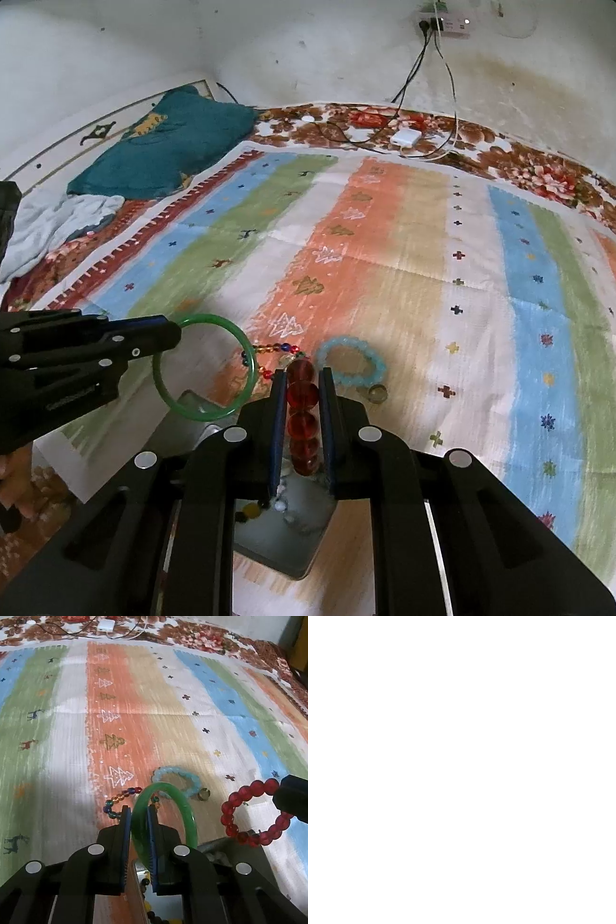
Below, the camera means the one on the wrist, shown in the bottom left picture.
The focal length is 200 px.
What is the distance between the camera and the striped cloth at 36,730?
Answer:
about 0.299 m
What is the distance between the camera and point 1,719?
Answer:
about 0.295 m
What is the distance between the camera and point 167,768?
Answer:
about 0.316 m
What is the distance between the camera and point 286,724?
Answer:
about 0.540 m
